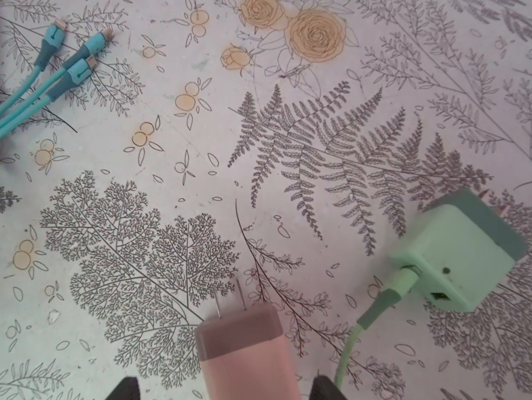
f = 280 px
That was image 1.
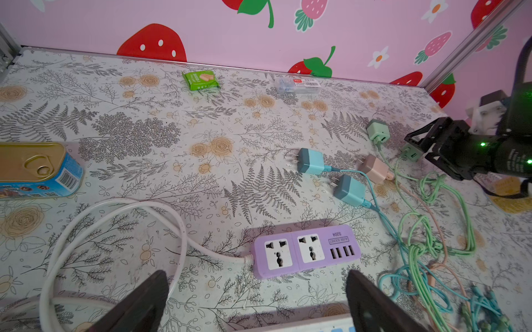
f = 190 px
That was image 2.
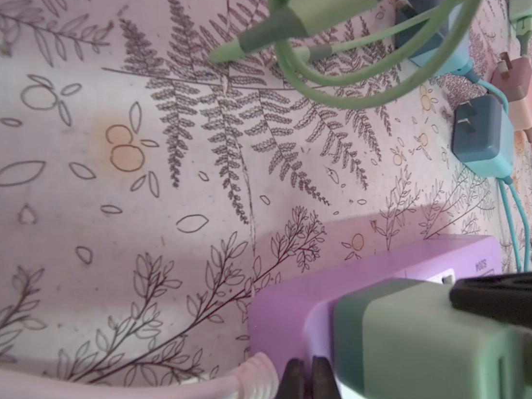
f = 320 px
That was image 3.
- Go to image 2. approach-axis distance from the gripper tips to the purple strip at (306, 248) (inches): 5
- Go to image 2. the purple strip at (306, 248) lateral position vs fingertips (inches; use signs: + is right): 3
